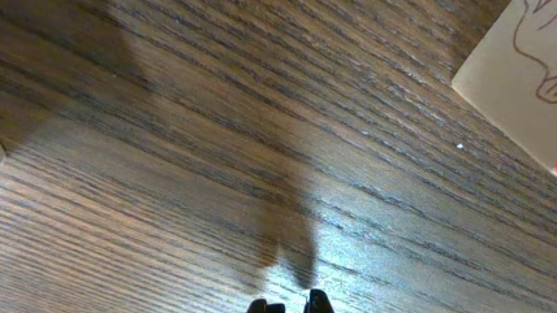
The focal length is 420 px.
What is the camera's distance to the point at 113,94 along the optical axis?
0.246ft

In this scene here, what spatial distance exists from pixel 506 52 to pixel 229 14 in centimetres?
4.4

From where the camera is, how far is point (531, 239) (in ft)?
0.320

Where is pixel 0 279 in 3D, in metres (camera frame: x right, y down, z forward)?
(-0.063, 0.028, 0.094)

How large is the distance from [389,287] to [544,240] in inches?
1.48

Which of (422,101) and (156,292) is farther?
(156,292)

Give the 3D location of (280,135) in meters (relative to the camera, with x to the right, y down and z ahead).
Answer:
(0.000, -0.004, 0.081)

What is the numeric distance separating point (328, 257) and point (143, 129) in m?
0.050

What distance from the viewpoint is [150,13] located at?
6.9cm

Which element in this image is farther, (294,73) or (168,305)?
(168,305)

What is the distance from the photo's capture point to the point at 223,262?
0.314 ft

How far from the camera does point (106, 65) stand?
7.3cm

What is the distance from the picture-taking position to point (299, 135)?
0.081 metres

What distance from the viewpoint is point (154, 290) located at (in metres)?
0.099

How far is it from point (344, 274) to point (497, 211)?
0.122 ft

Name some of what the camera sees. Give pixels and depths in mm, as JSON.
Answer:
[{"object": "bare wooden table", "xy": [250, 92], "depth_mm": 76}]

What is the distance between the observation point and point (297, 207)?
0.089 m
